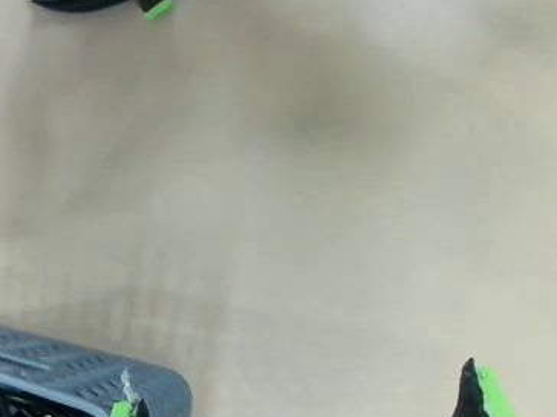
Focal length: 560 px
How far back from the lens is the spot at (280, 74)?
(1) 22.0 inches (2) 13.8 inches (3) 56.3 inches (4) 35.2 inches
2

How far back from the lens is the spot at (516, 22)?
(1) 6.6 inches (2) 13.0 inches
2

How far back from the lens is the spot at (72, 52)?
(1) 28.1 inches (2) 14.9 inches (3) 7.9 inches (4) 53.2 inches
2

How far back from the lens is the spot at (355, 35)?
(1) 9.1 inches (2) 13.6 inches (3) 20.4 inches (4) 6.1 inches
2

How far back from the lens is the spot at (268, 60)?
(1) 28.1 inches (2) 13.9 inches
2

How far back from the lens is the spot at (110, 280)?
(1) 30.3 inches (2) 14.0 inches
2

